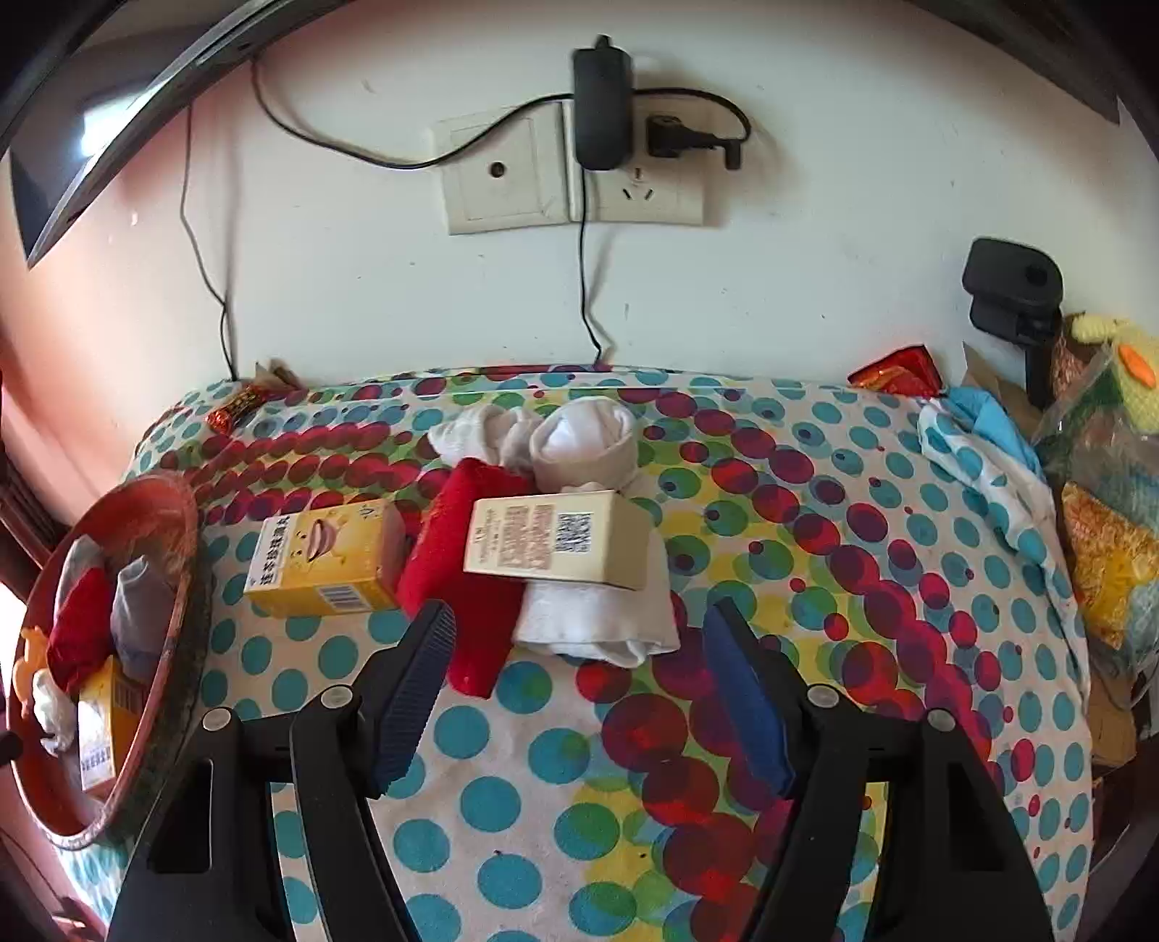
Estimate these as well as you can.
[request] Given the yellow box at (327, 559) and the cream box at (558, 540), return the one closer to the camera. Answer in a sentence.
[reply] Between the yellow box at (327, 559) and the cream box at (558, 540), the one closer to the camera is the cream box.
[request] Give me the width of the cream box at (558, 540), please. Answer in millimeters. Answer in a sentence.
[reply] The cream box at (558, 540) has a width of 28 mm.
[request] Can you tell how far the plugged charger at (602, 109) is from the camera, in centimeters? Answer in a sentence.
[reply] Relative to the camera, the plugged charger at (602, 109) sits at a depth of 15.7 cm.
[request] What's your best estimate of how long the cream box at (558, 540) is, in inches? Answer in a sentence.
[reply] The span of the cream box at (558, 540) along its longest direction is 2.6 in.
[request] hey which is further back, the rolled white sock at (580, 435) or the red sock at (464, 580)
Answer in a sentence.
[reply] Of the pair the rolled white sock at (580, 435) and the red sock at (464, 580), the one farther out is the rolled white sock.
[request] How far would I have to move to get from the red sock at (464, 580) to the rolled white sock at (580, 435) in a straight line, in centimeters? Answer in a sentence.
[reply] The distance separating the red sock at (464, 580) and the rolled white sock at (580, 435) is roughly 9.0 cm.
